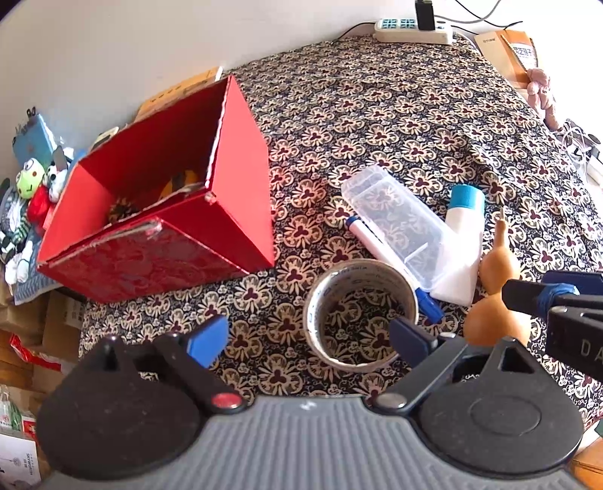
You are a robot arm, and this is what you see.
distance camera to pixel (515,60): 41 centimetres
camera-to-pixel (208,228) distance: 21 centimetres
pixel (515,60) to pixel (130,321) straight line: 91 centimetres
nearest pick (pixel (172,65), pixel (356,152)): pixel (356,152)
closest between pixel (211,23) and pixel (209,425): pixel (209,425)
distance camera to pixel (130,321): 30 centimetres
